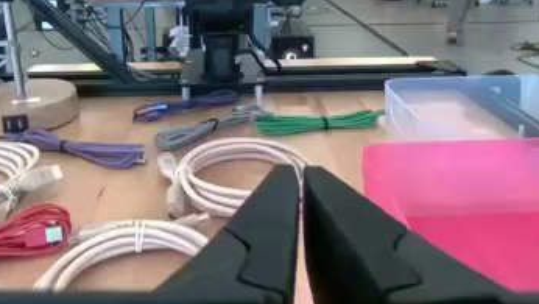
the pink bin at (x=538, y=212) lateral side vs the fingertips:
Right
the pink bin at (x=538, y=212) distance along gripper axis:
29.1 cm
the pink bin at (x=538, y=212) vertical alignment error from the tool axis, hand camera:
Down: 19.5 cm
